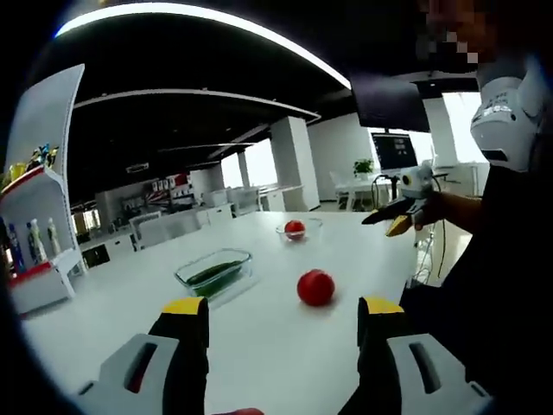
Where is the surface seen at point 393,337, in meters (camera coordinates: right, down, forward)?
(0.050, 0.057, 0.056)

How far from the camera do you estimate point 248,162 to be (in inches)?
231.57

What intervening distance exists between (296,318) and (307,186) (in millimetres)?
4434

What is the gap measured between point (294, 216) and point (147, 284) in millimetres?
840

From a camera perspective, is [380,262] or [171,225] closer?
[380,262]

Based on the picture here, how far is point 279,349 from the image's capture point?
212 millimetres

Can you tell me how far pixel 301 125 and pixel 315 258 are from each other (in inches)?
185.32

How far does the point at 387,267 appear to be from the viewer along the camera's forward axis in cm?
36.1

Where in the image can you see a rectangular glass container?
[214, 273]

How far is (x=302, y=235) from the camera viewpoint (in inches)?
25.17

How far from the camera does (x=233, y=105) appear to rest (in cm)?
335.8

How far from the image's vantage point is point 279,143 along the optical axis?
4.570m

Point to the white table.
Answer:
(277, 354)

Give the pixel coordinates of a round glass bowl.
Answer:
[295,229]

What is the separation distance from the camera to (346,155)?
14.919ft

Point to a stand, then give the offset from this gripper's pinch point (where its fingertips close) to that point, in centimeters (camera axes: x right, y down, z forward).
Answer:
(394,185), offset (70.6, -21.2, 86.4)

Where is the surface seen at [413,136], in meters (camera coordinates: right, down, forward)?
(3.149, -1.800, 3.294)

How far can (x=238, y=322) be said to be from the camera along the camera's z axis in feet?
0.924

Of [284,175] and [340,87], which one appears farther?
[284,175]

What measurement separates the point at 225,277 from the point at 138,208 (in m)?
6.150

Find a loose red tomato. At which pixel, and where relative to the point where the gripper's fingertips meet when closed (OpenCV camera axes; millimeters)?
(315, 287), offset (61, 82, 171)

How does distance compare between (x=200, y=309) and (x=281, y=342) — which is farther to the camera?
(x=281, y=342)
